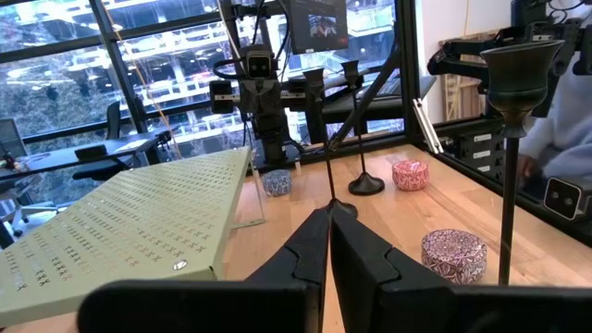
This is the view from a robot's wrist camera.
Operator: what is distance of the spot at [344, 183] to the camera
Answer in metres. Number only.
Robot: 0.625
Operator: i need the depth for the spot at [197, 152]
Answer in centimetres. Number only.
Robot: 344.5
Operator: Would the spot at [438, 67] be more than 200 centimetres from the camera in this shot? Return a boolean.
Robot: False
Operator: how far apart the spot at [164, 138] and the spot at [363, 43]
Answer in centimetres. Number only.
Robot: 220.7
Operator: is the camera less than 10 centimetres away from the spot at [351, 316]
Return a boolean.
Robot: True
